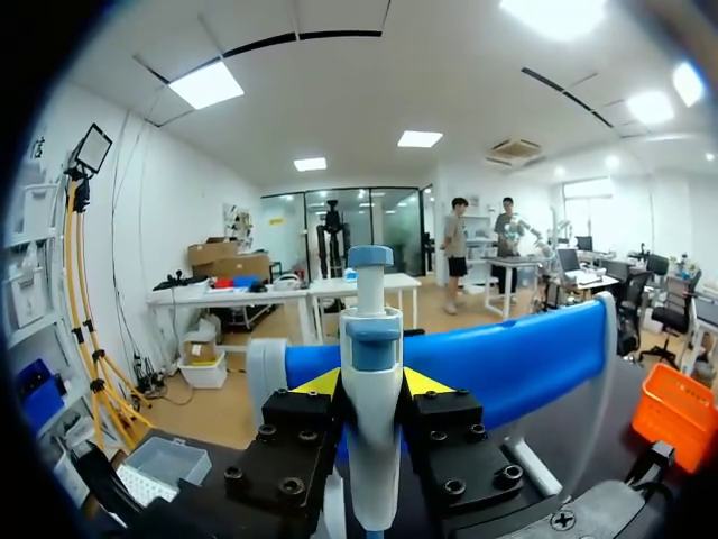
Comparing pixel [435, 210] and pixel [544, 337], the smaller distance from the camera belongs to pixel [544, 337].
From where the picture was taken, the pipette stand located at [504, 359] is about 0.4 ft away.
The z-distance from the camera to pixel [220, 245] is 9.1 ft.
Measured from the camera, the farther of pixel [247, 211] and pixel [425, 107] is pixel [247, 211].
